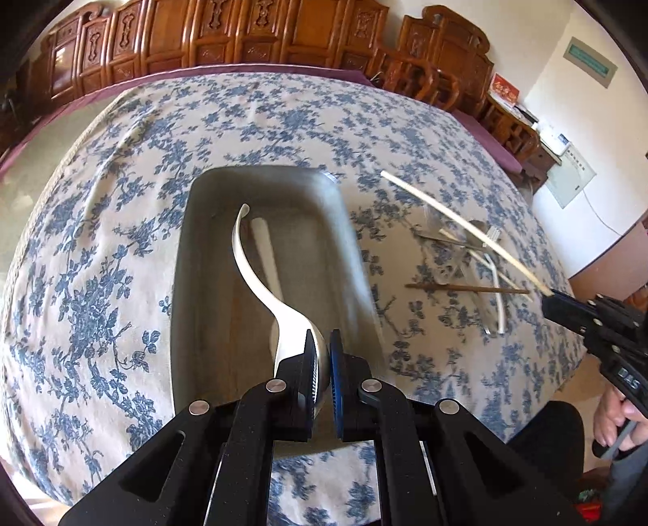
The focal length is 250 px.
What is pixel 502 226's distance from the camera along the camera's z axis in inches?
13.67

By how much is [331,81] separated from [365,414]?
0.698 metres

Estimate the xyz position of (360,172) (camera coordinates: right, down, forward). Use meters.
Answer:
(0.049, -0.136, 0.307)

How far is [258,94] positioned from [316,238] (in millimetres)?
374

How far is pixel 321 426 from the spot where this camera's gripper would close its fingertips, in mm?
76

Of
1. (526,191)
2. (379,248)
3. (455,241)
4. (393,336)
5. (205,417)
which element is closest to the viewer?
(205,417)

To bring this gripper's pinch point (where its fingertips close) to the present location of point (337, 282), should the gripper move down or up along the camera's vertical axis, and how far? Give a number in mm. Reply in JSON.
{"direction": "up", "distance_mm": 29}

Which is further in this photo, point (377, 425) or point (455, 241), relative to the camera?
point (455, 241)

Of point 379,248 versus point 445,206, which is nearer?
point 379,248

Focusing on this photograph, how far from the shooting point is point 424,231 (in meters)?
0.278

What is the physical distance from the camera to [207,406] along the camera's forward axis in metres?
0.068

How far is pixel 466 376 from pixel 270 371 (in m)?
0.183

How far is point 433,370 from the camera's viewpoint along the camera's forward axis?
0.197 meters

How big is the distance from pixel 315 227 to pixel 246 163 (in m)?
0.127

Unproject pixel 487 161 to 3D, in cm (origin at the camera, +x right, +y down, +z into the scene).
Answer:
(42.3, -29.6, 49.4)

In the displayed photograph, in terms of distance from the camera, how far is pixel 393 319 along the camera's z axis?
21.3cm

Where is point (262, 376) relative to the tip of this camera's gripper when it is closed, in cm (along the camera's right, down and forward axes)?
(-4.4, 3.8, 3.5)

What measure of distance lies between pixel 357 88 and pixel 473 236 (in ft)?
1.611

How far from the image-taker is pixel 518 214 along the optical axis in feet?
1.314

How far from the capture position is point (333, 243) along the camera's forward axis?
220mm

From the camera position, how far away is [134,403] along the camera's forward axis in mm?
127

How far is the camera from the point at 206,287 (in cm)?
18.4

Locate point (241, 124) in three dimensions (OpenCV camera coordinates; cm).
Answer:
(-12.4, -22.8, 31.0)

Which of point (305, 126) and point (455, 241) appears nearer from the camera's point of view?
point (455, 241)

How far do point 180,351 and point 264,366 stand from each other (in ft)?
0.210

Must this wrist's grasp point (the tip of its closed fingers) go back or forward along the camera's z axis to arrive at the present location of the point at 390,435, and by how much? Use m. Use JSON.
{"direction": "back", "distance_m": 0.074}

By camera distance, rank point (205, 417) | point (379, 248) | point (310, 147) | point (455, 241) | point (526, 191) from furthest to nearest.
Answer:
1. point (526, 191)
2. point (310, 147)
3. point (455, 241)
4. point (379, 248)
5. point (205, 417)
